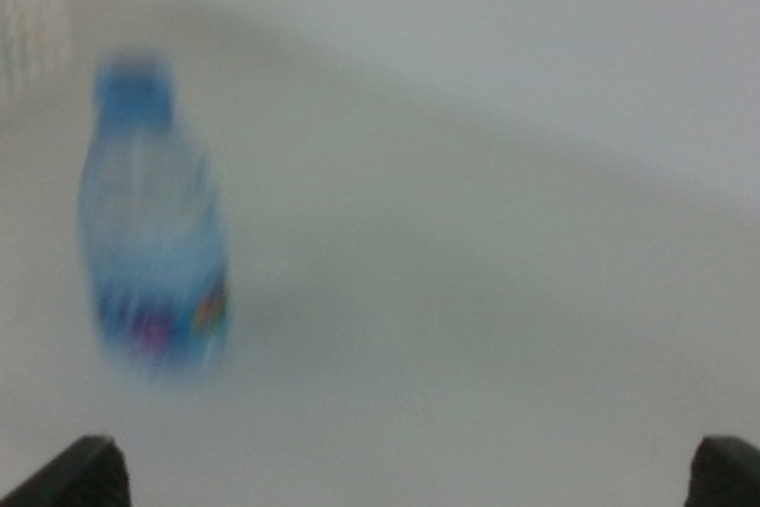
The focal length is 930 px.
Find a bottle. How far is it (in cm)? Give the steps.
Position in the image: (159, 225)
Edge pixels: (79, 223), (218, 202)
Apparent size = sqrt((218 - 79)^2 + (223 - 202)^2) = 141 px
Real size ≈ 6.0 cm
Distance = focal length * real size / apparent size = 930 * 6.0 / 141 = 39.6 cm
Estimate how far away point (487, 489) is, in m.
0.412
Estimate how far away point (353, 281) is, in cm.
52.0
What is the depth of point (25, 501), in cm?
9.7
